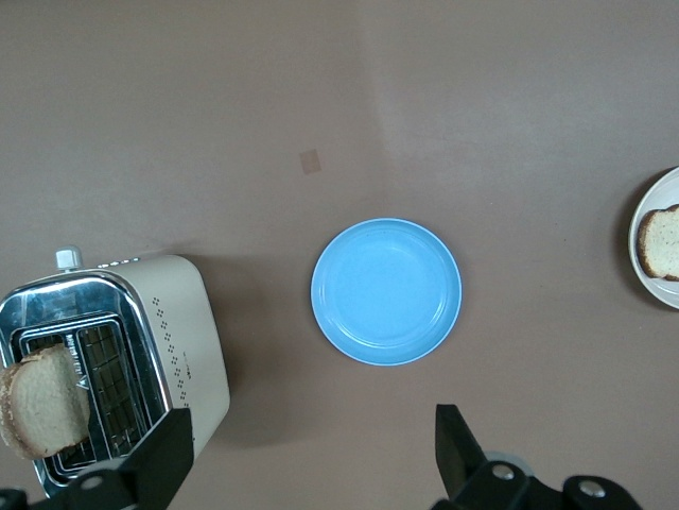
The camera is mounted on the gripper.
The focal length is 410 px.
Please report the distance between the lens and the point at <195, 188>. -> 56.0 centimeters
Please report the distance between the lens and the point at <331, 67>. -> 53.8 centimeters
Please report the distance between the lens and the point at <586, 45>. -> 52.4 centimeters
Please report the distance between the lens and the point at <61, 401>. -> 40.3 centimeters
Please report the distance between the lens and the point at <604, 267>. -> 55.4 centimeters
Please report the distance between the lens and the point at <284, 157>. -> 55.2 centimeters
